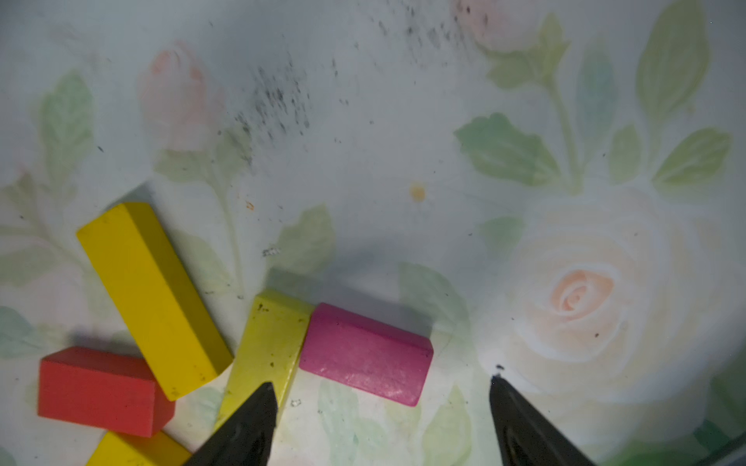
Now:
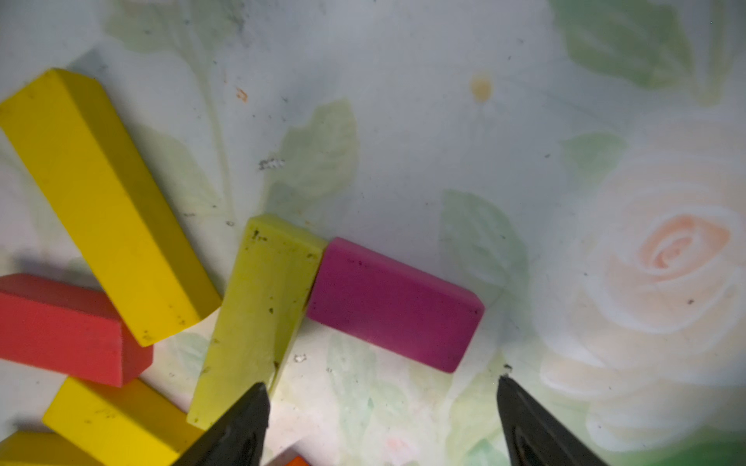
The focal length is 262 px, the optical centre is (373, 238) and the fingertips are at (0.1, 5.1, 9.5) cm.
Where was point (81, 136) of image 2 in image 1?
[137, 245]
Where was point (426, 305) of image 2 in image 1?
[390, 352]
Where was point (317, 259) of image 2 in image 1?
[306, 322]
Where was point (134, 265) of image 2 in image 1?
[169, 335]
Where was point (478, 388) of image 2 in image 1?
[443, 419]
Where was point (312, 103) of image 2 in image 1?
[300, 208]
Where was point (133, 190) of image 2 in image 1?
[171, 279]
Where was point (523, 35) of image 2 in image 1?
[442, 157]
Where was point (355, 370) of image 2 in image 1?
[341, 410]
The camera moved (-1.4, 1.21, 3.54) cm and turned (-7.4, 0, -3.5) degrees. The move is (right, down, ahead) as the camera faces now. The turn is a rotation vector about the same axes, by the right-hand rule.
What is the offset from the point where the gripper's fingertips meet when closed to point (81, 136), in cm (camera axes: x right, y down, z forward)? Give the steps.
Match in image 1: (137, 245)
Lens distortion: small, but non-square pixels can throw off triangulation
Depth by eye ≈ 8.7 cm
Right of the camera ≈ -9.8 cm
Down from the camera ≈ -3.2 cm
Offset = (right, down, depth) − fingertips = (-9.8, -3.2, 8.7) − (0.1, 5.1, 9.5) = (-9.9, -8.3, -0.8) cm
Is that point where the fingertips would close? no
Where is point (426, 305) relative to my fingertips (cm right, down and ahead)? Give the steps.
Match in image 1: (390, 352)
Lens distortion: small
Corrected for the turn = (390, 352) rotated by (7.4, 0, 3.5) degrees = (384, 314)
Disparity in x = 384 − 426 = -42 px
Pixels from centre = 384 − 373 = 11 px
Depth = (focal length × move right − pixels from centre × move ahead) / disparity = (262 × (-1.4) − 11 × 3.54) / (-42) = (-366.8 − 38.94) / (-42) = -405.74 / (-42) = 9.7 cm
Right of the camera ≈ 2.0 cm
Down from the camera ≈ 2.3 cm
Offset = (right, down, depth) − fingertips = (2.0, 2.3, 9.7) − (0.1, 5.1, 9.5) = (1.9, -2.8, 0.2) cm
Is that point where the fingertips would close? no
